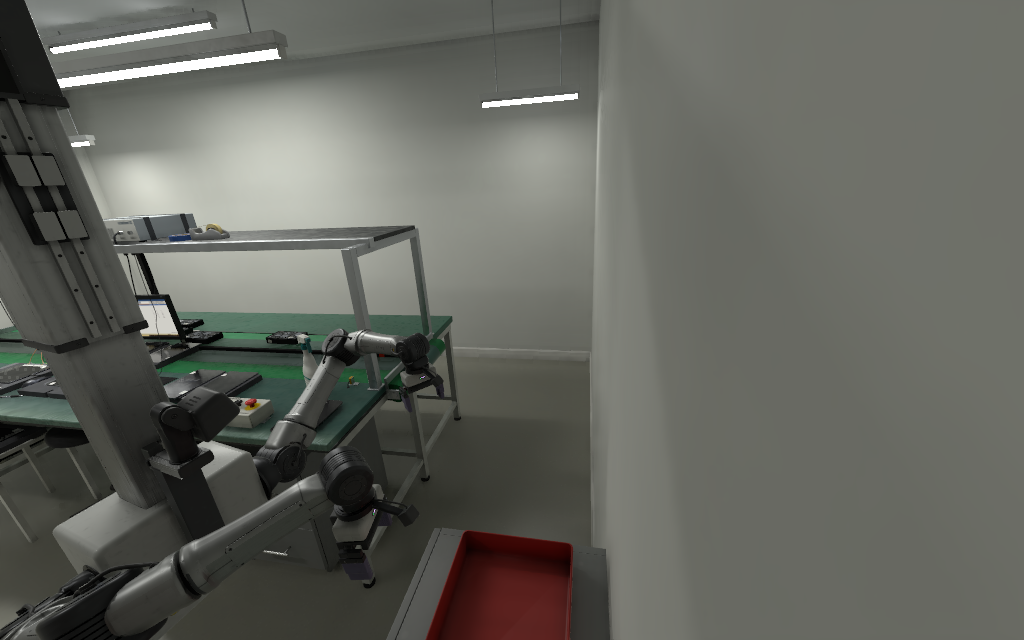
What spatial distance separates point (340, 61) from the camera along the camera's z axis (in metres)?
2.983

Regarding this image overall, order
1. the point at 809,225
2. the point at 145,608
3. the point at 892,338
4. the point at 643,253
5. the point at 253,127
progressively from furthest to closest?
the point at 253,127 > the point at 145,608 > the point at 643,253 > the point at 809,225 > the point at 892,338

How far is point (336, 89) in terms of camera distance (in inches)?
120.60

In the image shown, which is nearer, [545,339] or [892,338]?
[892,338]

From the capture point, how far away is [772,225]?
118 millimetres

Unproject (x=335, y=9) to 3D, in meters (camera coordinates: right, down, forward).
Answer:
(-1.039, -1.828, 2.223)

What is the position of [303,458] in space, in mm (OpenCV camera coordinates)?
(-602, 400, 1091)

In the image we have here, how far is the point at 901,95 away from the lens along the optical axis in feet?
0.229

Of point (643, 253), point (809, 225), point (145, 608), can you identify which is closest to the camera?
point (809, 225)

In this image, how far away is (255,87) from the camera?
10.428ft

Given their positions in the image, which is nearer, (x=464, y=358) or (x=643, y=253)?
(x=643, y=253)

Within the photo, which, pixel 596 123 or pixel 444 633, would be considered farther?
pixel 596 123

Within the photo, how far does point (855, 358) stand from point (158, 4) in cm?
329.5

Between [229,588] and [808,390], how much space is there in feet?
7.675

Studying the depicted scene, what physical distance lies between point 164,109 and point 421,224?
255.7 cm

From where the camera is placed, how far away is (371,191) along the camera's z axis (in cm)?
331.0

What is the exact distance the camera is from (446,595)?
0.756 meters

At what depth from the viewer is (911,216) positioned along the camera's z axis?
0.221ft

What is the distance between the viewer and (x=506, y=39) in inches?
107.26

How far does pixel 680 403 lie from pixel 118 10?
3.440 meters

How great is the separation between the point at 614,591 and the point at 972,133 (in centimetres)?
78.3

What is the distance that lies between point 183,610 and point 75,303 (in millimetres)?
697

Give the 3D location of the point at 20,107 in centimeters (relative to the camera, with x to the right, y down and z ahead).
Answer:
(-75.7, -32.7, 58.1)
